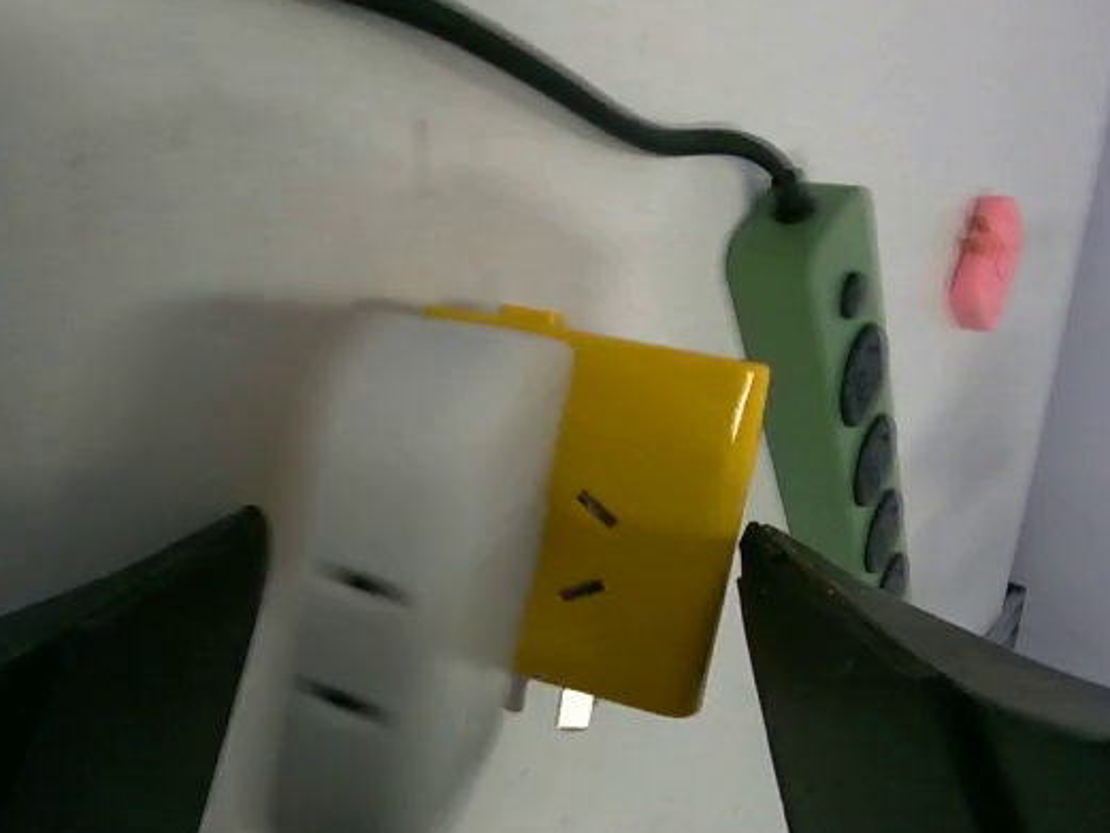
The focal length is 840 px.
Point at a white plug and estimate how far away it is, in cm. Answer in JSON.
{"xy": [431, 429], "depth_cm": 11.7}
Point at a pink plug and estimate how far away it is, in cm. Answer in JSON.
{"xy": [993, 237], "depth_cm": 43.4}
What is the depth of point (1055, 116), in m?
0.538
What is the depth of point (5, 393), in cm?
11.7
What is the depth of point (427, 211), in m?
0.167
